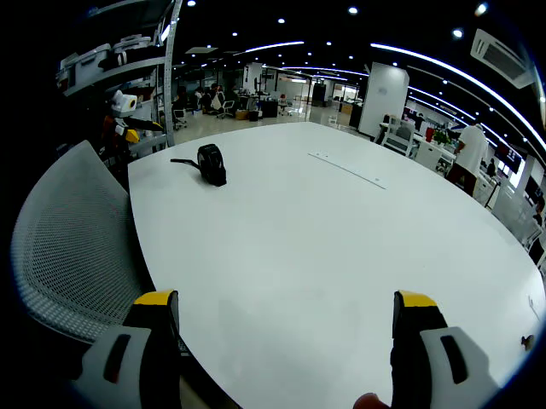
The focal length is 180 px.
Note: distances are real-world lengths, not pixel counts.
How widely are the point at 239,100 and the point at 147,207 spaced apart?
5270mm

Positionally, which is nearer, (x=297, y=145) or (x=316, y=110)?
(x=297, y=145)

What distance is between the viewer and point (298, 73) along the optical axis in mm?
5159

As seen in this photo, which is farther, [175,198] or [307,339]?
[175,198]

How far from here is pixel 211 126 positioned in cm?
383.2

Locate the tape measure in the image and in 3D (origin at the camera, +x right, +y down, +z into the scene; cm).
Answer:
[211,164], at (-15.6, -10.7, 39.4)

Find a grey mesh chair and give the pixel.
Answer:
(67, 239)

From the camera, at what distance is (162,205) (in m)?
0.35

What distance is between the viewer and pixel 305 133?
3.025ft

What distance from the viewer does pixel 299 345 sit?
0.556 ft

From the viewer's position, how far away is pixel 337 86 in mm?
5206

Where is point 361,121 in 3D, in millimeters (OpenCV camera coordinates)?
(2435, -2592, 4474)

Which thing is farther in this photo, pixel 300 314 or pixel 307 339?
pixel 300 314

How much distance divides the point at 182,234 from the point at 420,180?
89.1 cm

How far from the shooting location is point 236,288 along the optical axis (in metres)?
0.23

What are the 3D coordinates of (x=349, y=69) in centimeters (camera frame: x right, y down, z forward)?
(235.6, -465.6, 433.2)

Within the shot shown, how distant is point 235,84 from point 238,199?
22.746ft

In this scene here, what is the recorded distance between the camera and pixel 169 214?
1.077 ft

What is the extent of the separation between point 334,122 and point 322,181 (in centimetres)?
515.1
